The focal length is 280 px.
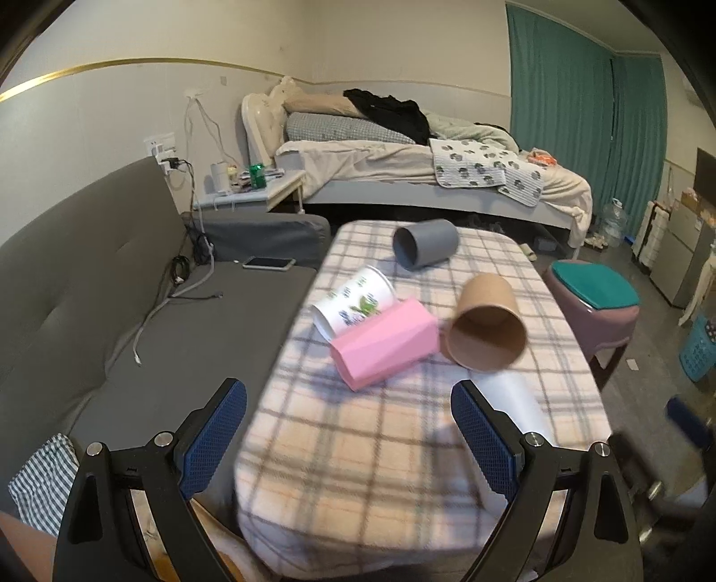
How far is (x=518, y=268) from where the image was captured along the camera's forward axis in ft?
1.42

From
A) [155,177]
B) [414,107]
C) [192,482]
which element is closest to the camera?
[192,482]

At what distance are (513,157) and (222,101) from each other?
1.63 meters

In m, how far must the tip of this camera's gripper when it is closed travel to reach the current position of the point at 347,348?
0.11

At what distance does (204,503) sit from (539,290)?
2.089ft

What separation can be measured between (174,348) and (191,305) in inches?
6.48

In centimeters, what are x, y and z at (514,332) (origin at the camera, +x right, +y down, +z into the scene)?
(18.3, 2.8, 26.2)

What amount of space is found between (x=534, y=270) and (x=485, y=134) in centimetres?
151.6

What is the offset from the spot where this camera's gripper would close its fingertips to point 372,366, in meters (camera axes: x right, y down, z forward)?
(0.023, 0.018, 0.109)

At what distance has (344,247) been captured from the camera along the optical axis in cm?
50.1

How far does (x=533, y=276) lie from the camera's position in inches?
16.24

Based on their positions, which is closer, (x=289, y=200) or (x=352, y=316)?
(x=352, y=316)

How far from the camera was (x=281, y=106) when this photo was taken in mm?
1432

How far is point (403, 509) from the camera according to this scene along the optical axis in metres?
0.17

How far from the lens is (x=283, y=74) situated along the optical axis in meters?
1.53

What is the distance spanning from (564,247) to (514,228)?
392 mm

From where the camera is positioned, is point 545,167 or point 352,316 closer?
point 352,316

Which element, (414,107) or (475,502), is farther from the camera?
(414,107)

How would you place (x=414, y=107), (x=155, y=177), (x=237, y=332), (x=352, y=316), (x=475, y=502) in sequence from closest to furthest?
(x=475, y=502) → (x=352, y=316) → (x=237, y=332) → (x=155, y=177) → (x=414, y=107)

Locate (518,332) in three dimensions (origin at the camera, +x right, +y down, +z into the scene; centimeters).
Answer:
(17.9, 2.7, 24.7)

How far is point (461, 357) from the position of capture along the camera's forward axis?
27.8 centimetres

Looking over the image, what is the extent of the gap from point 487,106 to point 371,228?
2.71 metres

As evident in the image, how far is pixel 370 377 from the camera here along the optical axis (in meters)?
0.25

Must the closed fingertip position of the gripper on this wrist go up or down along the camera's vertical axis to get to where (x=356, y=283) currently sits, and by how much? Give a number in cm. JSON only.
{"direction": "up", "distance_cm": 6.0}

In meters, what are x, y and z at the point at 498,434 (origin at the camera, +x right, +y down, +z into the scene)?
(0.047, 0.039, 0.069)

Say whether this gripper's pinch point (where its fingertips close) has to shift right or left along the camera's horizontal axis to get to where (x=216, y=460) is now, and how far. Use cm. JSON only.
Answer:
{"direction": "left", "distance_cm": 4.4}

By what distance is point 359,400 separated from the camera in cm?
25.5
